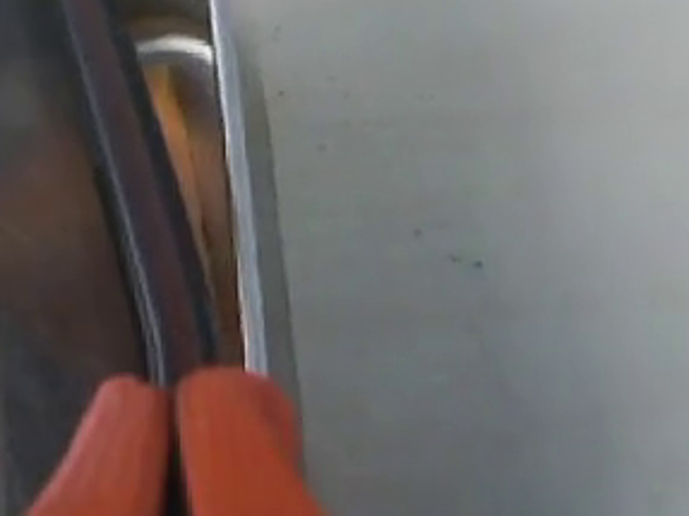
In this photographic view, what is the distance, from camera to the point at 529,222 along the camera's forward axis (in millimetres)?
234

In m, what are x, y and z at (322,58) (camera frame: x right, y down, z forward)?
(-0.004, -0.043, 0.255)

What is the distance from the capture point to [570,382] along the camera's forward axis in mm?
224

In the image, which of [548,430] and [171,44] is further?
[171,44]

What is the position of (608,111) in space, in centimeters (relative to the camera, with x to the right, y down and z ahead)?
(5.0, -2.9, 23.6)

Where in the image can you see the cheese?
[181, 133]

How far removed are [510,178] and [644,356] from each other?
4.1cm

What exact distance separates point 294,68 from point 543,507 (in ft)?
0.335

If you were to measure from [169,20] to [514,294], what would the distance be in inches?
3.74

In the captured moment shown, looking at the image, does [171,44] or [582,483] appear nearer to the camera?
[582,483]

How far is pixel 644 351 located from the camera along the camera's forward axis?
0.729 feet

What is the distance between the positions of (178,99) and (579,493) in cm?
11.5

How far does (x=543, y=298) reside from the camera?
0.229m

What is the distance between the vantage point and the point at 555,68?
0.241 metres

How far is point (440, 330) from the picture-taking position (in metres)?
0.232

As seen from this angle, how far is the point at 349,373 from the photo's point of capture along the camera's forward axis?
0.234 meters

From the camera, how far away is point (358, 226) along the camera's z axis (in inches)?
9.52
